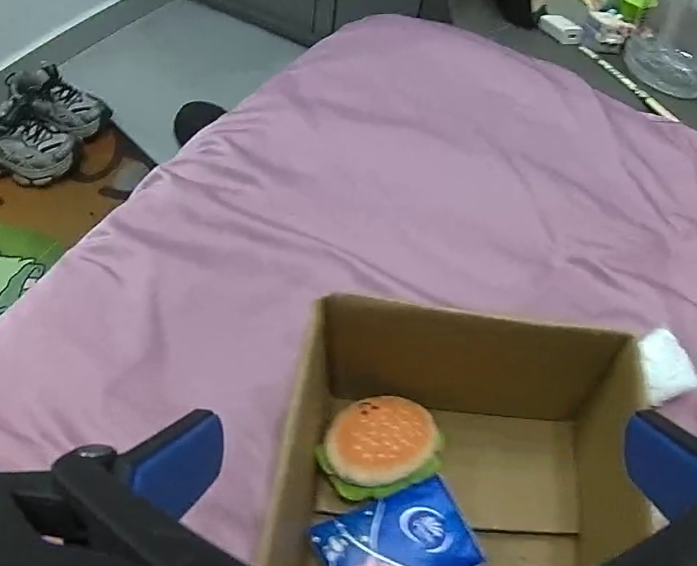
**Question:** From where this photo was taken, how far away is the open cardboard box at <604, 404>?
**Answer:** 28.4 cm

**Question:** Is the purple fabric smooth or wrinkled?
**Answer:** The purple fabric is wrinkled.

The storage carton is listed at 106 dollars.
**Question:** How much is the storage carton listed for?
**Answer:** 106 dollars

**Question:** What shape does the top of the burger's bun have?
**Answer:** Round and domed

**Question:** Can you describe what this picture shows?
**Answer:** A gripper with blue pads is held over a cardboard box containing a toy burger and a blue packet, on a bed with a purple cover, with sneakers on the floor nearby.

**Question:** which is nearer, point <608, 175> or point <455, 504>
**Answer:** point <455, 504>

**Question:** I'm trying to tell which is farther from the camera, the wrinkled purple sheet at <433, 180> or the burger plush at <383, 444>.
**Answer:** the wrinkled purple sheet

